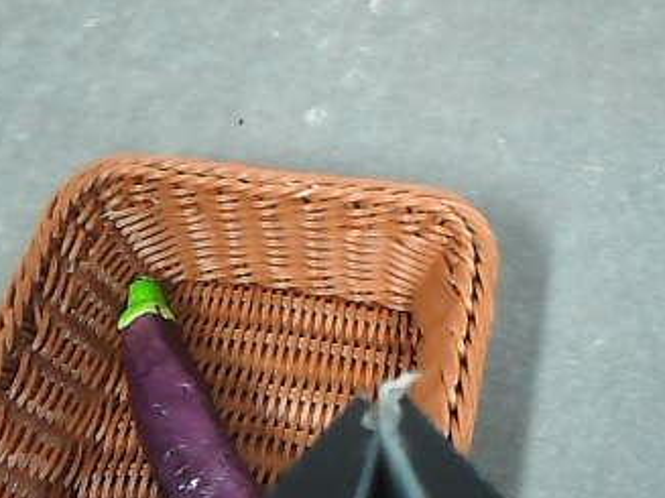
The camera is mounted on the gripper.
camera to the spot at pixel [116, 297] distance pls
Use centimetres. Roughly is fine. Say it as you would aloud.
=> Forty-two centimetres
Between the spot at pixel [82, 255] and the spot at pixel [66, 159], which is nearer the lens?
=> The spot at pixel [82, 255]
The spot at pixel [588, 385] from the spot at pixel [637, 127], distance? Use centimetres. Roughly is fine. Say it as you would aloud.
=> Fourteen centimetres
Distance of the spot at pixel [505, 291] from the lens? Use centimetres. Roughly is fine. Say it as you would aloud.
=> Forty-two centimetres
